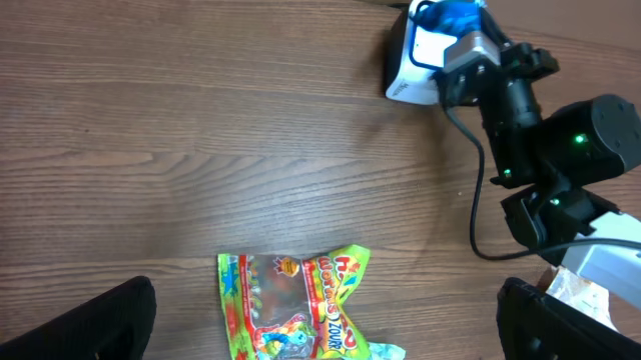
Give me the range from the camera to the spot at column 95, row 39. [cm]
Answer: 38.8 cm
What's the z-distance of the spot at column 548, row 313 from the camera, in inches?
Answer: 2.8 in
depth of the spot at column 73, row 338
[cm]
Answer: 6.3 cm
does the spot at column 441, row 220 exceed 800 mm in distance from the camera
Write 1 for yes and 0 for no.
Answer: 0
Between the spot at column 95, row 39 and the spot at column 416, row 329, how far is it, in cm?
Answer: 54.8 cm
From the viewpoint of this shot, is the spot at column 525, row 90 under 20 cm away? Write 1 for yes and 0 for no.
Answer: 0
